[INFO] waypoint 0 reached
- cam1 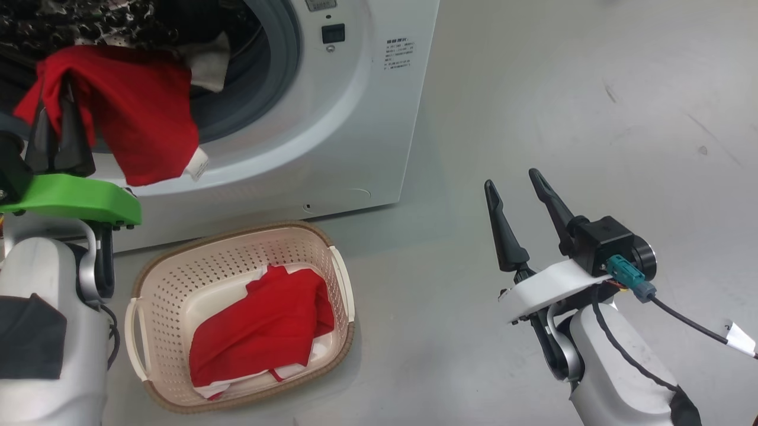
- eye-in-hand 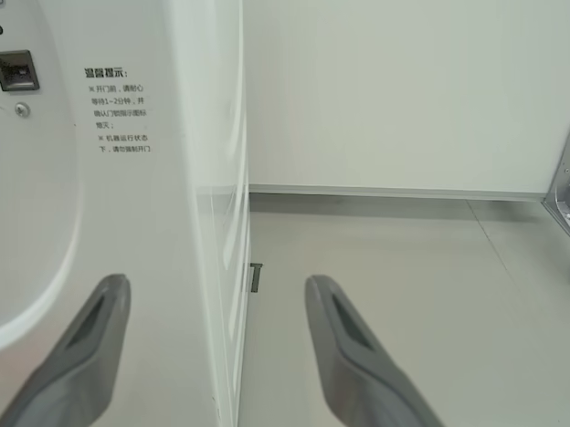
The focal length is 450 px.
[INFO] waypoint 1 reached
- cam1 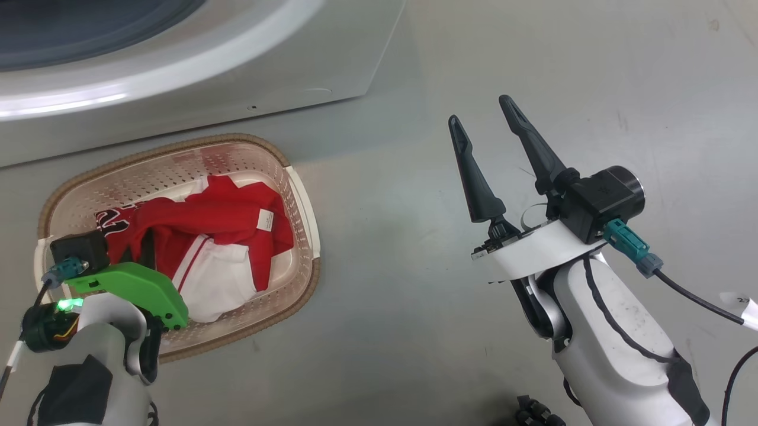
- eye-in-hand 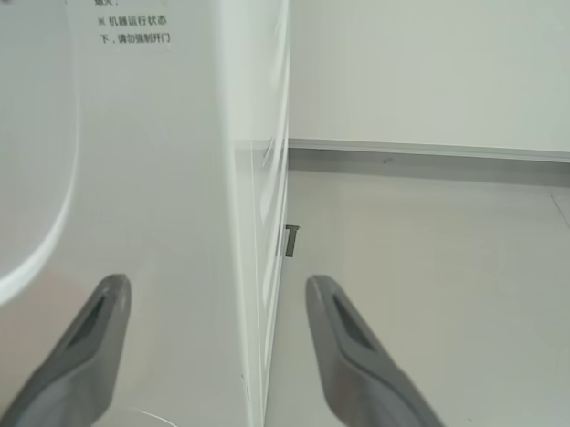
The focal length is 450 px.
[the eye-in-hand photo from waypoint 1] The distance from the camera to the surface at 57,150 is 21.1 centimeters.
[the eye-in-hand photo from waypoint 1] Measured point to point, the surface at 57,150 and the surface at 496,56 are 70.2 centimeters apart.
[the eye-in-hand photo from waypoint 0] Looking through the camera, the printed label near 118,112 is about 21.7 centimeters away.
